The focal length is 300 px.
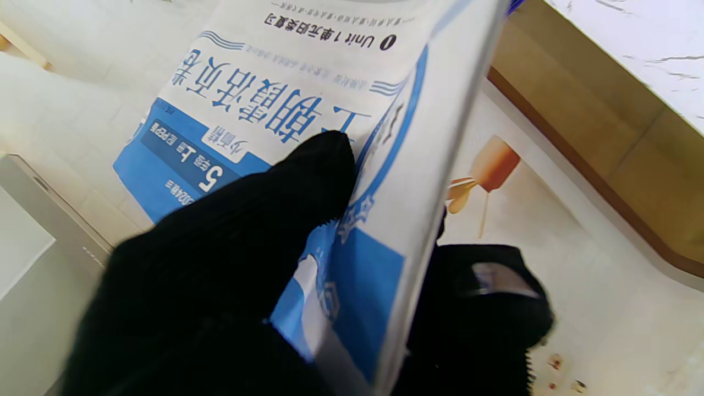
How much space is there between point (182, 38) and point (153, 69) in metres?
0.08

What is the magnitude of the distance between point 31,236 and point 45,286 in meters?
0.10

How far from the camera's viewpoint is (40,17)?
0.56 m

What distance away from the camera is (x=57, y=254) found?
532 mm

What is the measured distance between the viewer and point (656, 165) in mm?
562

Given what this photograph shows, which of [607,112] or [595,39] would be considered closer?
[595,39]

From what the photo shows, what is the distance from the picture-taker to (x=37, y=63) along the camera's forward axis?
21.87 inches

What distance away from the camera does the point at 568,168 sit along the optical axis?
558mm

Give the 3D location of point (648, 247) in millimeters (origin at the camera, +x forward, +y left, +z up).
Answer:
(577, -603, -77)

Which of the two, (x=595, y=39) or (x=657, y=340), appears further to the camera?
(x=657, y=340)

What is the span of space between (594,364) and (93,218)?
0.97 meters

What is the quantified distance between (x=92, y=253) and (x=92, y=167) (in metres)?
0.16

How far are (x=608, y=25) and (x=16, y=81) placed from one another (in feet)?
3.15

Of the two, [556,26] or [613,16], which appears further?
[556,26]

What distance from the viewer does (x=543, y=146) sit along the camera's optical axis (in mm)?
552

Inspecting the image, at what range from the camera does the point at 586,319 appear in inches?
22.03

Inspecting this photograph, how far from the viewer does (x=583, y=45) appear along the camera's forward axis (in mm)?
545

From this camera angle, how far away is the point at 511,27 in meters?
0.55

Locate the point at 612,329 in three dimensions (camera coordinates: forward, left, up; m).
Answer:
(0.564, -0.520, -0.232)

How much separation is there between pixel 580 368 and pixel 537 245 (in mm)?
249

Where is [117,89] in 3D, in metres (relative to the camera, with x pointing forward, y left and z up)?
(0.547, 0.408, 0.217)
